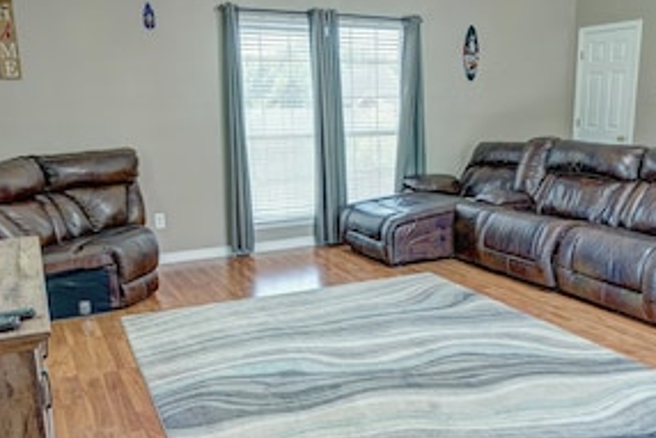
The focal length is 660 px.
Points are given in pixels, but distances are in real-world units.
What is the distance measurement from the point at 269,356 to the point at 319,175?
9.50 feet

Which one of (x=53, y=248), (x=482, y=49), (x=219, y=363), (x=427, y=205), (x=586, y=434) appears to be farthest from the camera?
(x=482, y=49)

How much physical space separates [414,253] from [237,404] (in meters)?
2.76

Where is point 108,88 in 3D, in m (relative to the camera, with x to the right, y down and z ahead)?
(-1.70, -1.01, 5.42)

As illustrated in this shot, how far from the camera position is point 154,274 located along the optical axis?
4.75 metres

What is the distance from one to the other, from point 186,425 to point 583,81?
6222mm

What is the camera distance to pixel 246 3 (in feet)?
19.0

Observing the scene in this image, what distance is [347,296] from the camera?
4556 millimetres

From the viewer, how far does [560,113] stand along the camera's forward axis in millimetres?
7528

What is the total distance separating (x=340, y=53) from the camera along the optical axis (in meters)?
6.19

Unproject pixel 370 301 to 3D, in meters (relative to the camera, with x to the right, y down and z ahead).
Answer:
(0.30, 0.57, 4.43)

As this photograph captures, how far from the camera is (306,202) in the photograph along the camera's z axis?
20.7ft

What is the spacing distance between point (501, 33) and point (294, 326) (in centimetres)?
450

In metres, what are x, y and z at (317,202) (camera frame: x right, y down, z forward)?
(-0.07, -0.14, 6.23)

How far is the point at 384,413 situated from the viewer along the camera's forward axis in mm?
2840

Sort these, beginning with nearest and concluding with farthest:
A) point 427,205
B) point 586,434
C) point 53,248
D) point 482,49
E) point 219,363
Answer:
point 586,434, point 219,363, point 53,248, point 427,205, point 482,49

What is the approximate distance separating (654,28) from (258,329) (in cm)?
512

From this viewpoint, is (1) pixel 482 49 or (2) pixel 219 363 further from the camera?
(1) pixel 482 49

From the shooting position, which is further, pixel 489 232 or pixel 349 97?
pixel 349 97

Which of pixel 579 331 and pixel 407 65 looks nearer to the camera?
pixel 579 331

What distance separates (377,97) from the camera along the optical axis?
21.3 feet

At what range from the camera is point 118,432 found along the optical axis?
2802 mm

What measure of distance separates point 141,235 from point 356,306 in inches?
63.0
